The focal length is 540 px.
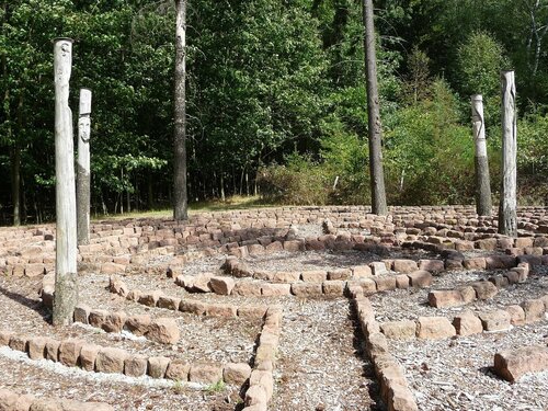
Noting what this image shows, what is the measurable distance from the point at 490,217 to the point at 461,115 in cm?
1478

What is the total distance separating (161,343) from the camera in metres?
4.63

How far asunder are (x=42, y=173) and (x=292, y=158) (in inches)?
361

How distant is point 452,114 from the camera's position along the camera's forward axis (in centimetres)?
1885

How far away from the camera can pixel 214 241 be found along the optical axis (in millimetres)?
9915

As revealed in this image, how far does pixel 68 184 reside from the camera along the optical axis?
5.32 meters

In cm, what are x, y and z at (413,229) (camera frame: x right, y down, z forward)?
(266, 46, 1026)

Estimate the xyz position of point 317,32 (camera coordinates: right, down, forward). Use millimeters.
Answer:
(1912, -7639, 23888)

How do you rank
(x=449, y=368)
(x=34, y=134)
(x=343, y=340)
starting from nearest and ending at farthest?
1. (x=449, y=368)
2. (x=343, y=340)
3. (x=34, y=134)

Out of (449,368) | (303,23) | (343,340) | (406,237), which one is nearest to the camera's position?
(449,368)

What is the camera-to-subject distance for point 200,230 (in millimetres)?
11119

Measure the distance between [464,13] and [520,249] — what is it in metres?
28.1

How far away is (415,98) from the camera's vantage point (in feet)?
72.0

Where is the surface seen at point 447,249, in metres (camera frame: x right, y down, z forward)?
(2.61, 0.66, 8.09)

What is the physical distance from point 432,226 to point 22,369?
810 cm

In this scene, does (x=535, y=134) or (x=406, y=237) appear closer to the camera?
(x=406, y=237)

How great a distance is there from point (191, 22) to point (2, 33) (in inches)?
296

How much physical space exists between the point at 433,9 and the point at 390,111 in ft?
44.0

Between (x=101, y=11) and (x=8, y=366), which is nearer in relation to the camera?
(x=8, y=366)

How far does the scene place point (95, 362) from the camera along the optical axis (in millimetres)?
4079

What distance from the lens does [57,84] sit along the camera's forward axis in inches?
212

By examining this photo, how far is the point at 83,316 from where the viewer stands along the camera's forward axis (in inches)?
208

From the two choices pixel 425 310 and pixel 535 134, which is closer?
pixel 425 310
